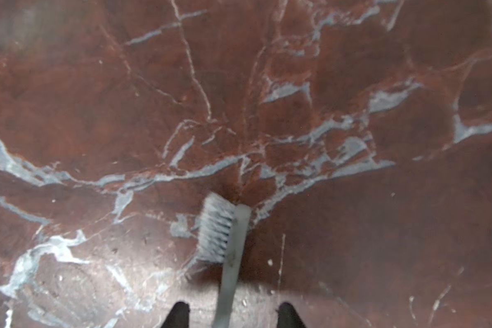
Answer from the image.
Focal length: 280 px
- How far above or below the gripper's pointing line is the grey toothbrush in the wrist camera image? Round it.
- That's 2 cm up, gripper frame.
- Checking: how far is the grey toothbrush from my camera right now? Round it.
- Its depth is about 10 cm.
